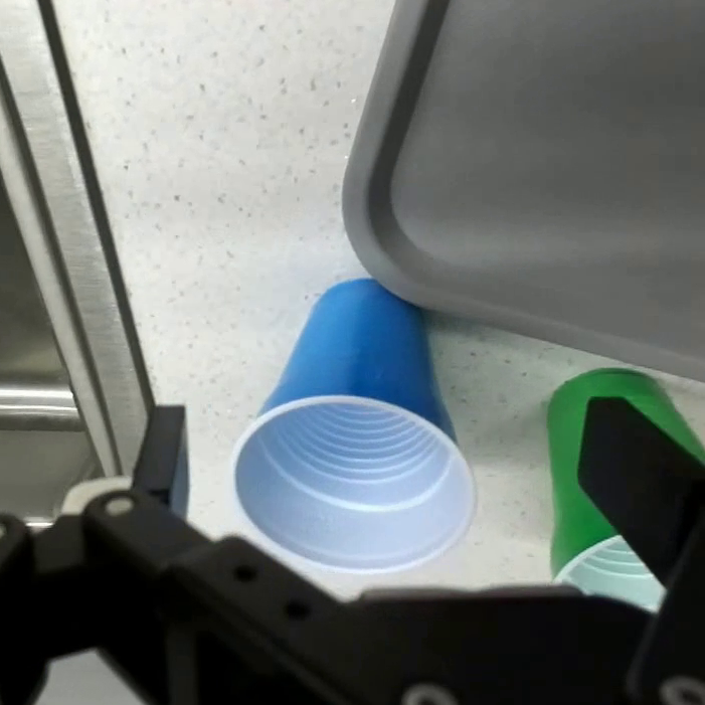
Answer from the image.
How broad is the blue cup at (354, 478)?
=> 8.4 centimetres
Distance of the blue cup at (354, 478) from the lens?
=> 32.6 centimetres
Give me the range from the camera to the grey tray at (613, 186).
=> 30.7 centimetres
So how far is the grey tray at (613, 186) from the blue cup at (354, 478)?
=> 16.5 centimetres
